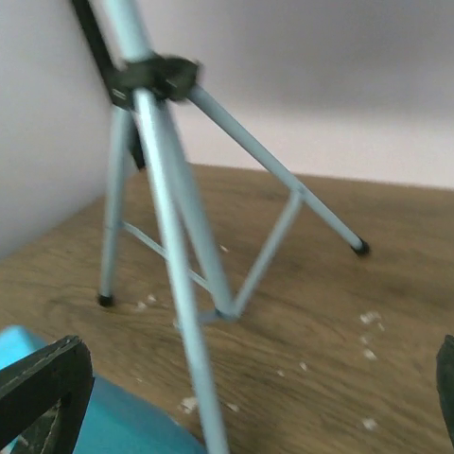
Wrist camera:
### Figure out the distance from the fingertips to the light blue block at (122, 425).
13.5 cm.

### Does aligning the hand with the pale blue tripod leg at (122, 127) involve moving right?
No.

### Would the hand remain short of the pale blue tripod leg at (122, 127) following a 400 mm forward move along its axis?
No.

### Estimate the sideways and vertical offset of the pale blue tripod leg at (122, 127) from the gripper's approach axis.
11.1 cm left / 2.0 cm up.

